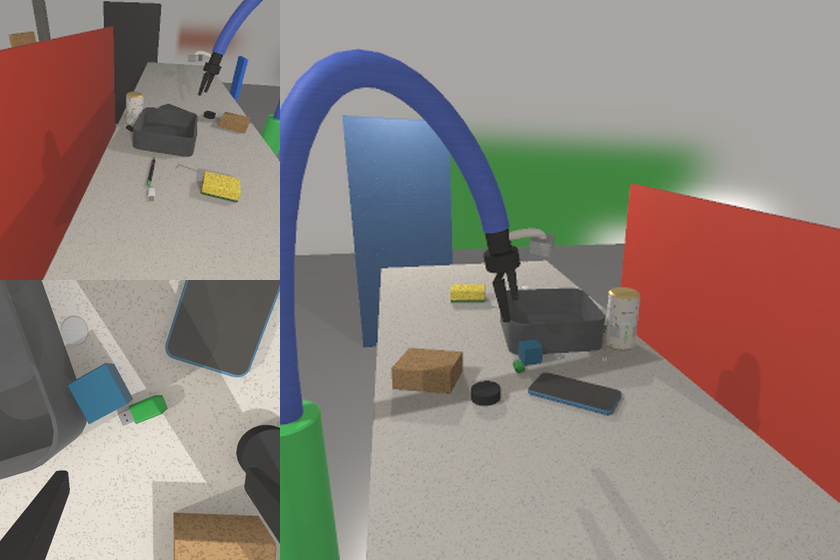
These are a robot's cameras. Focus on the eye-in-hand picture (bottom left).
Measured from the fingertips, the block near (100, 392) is eleven centimetres away.
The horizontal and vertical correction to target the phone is six centimetres to the right and eight centimetres up.
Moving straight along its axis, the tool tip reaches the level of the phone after twelve centimetres.
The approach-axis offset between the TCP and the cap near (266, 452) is nine centimetres.
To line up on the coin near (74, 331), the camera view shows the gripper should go up.
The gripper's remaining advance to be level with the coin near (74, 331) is fourteen centimetres.
